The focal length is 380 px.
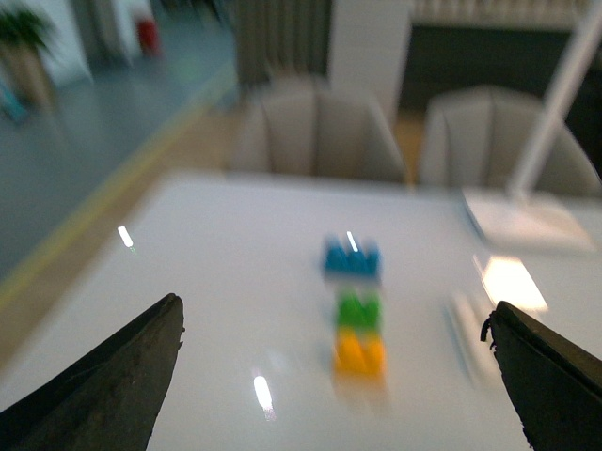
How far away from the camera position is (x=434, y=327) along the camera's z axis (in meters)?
0.546

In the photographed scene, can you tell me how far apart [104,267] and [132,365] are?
0.646 m

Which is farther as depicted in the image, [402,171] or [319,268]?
[402,171]

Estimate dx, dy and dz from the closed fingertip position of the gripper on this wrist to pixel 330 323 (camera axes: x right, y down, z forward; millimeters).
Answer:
(35, 113, 444)

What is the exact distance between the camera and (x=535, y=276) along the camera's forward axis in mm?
652

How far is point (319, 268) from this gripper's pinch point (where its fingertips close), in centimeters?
55.2

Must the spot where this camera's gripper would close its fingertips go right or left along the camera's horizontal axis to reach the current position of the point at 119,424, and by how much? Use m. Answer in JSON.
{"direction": "left", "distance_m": 0.044}

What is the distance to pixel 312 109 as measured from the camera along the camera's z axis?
1.004 meters

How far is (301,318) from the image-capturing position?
0.554m

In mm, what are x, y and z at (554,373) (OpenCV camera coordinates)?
(53, 30, 77)

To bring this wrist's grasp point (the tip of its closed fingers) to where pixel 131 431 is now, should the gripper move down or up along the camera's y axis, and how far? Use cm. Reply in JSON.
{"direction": "down", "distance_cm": 2.0}

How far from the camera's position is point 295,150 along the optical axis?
3.395 feet

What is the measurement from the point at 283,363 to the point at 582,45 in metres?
0.697

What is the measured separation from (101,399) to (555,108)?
84.5 centimetres

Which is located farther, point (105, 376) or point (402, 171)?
point (402, 171)

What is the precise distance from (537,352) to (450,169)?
98.2 cm

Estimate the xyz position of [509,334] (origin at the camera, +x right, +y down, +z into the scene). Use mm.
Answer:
(51, 25, 92)

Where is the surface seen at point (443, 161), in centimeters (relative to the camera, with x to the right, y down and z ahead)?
(36.7, -18.0, 96.0)

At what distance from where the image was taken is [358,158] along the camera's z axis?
102.4 centimetres

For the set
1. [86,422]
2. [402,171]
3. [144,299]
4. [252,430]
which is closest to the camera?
[86,422]

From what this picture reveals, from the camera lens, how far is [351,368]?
1.488ft

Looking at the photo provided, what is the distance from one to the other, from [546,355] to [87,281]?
673 mm

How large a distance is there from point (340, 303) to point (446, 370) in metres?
0.163

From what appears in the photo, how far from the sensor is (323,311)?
1.857 feet

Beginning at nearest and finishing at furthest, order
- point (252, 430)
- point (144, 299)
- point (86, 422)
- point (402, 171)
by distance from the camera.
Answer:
point (86, 422), point (252, 430), point (144, 299), point (402, 171)

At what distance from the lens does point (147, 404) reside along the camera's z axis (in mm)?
82

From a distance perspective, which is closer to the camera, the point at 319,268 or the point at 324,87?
the point at 319,268
